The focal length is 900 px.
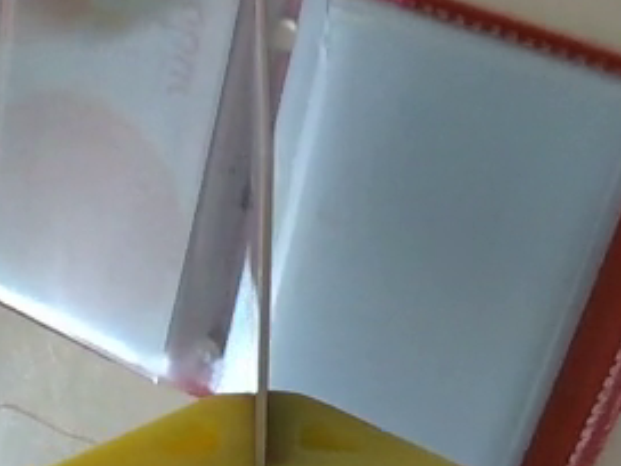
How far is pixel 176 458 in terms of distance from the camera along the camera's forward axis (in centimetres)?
7.9

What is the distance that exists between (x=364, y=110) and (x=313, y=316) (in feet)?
0.141

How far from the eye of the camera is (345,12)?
0.155 meters

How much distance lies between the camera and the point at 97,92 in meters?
0.181

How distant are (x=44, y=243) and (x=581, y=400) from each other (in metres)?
0.116

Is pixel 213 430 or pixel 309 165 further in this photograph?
pixel 309 165

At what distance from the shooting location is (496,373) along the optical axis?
0.550ft

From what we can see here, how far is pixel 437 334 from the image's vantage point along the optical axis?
0.169 m

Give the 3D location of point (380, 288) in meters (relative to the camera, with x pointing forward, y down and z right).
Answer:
(0.170, 0.010, 0.013)

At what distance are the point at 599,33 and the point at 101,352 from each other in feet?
0.419

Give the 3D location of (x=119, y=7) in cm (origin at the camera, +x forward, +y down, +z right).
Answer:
(17.2, -4.4, -3.8)

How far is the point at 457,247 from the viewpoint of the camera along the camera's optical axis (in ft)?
0.530

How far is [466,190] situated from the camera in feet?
0.515

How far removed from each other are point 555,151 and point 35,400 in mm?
149

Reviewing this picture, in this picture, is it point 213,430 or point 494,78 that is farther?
point 494,78

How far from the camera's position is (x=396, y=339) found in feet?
0.567

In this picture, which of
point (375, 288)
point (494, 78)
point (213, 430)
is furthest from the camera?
point (375, 288)

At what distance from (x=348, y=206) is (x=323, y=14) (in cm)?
3.5

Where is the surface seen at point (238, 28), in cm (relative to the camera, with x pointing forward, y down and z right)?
(16.4, -3.8, -1.3)

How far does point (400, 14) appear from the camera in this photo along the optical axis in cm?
15.3

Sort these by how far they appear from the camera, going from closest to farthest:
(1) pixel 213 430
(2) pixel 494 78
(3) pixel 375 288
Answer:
(1) pixel 213 430
(2) pixel 494 78
(3) pixel 375 288

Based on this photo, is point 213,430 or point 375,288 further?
point 375,288
